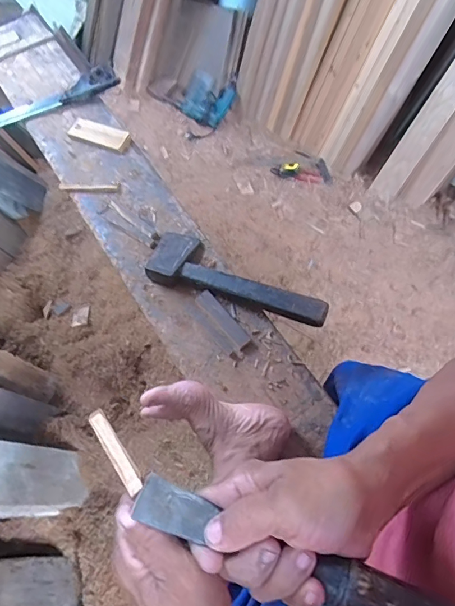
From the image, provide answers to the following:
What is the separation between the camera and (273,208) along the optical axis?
1.63 m

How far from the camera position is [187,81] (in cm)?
175.1

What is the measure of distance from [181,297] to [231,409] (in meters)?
0.24

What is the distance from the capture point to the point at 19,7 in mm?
1494

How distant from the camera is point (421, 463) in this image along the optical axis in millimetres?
325

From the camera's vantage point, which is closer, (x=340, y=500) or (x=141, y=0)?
(x=340, y=500)

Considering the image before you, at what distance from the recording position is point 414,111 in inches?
63.91

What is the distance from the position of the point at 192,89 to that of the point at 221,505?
1.78m

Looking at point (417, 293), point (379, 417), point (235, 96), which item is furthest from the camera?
point (235, 96)

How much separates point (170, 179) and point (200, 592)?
154.7 cm

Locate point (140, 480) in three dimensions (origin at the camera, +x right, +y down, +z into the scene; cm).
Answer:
(-6.2, 12.6, 31.3)

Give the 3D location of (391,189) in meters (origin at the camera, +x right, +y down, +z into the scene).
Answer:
(0.620, -0.430, 1.594)

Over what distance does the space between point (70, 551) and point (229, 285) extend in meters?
0.67

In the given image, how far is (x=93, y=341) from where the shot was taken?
4.098 feet

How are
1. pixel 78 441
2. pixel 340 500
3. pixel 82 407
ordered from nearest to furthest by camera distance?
pixel 340 500, pixel 78 441, pixel 82 407

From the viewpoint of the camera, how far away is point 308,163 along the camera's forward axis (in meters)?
1.71

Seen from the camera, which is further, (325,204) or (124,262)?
(325,204)

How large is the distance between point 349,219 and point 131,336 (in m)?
0.91

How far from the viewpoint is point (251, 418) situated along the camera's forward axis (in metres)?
0.62

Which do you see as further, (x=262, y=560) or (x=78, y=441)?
(x=78, y=441)

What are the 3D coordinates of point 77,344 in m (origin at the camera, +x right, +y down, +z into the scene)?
(-0.429, 0.118, 1.240)

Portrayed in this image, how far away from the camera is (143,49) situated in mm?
1636

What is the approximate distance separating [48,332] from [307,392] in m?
0.87
